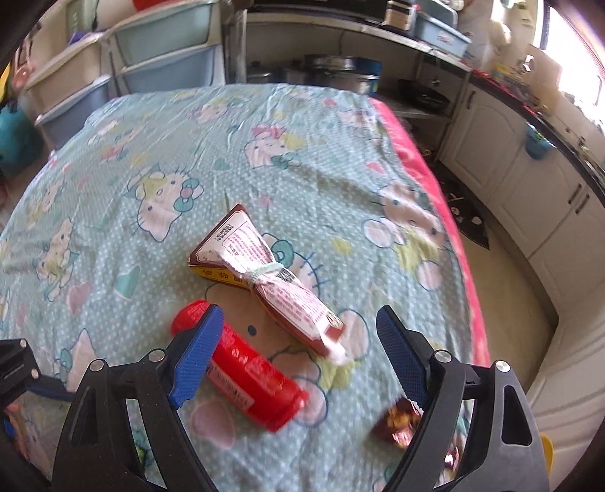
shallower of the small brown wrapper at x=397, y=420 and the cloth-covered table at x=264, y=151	the small brown wrapper
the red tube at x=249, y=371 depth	11.1 centimetres
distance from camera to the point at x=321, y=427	11.2 centimetres
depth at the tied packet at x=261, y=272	14.4 centimetres
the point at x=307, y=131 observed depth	31.0 centimetres
